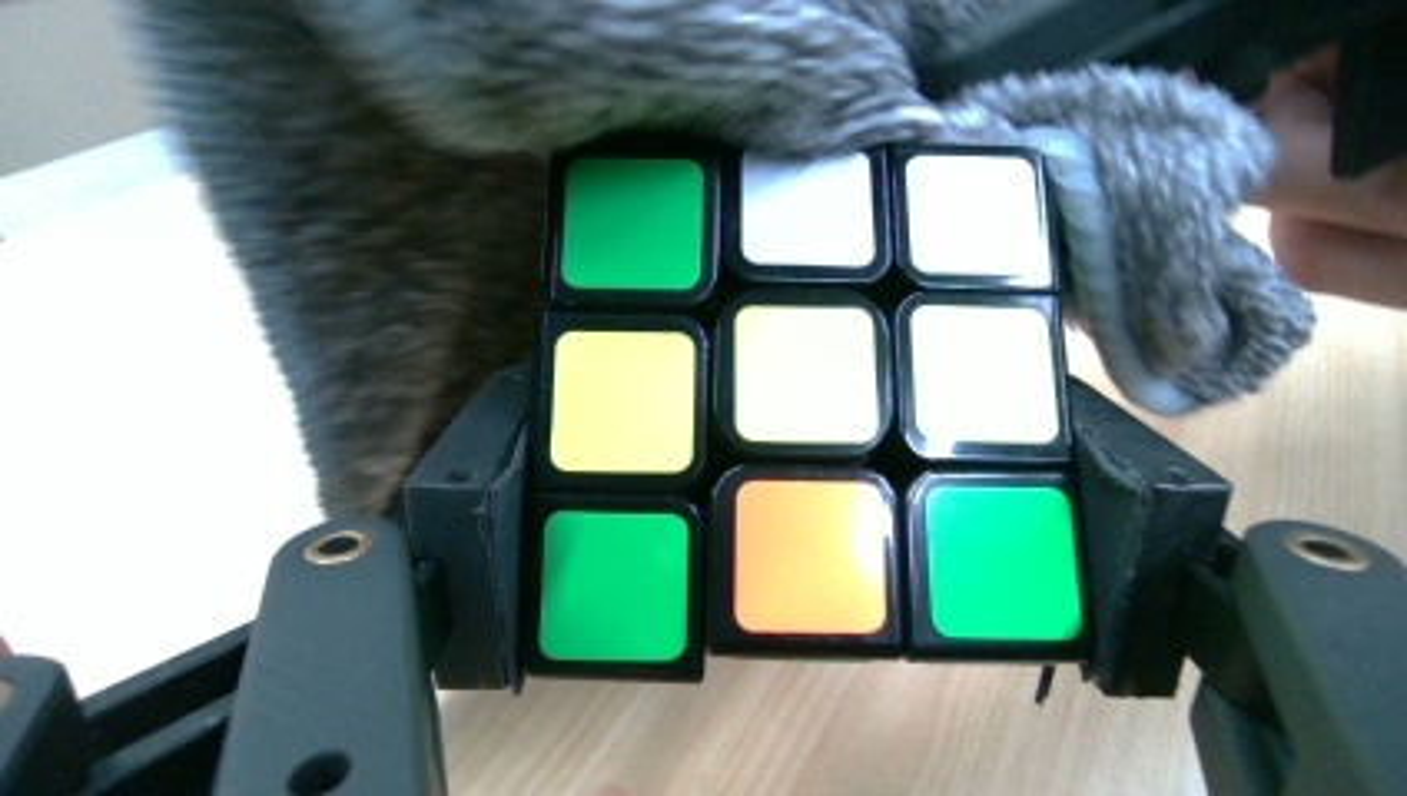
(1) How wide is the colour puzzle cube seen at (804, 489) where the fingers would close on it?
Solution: approx. 6.4 centimetres
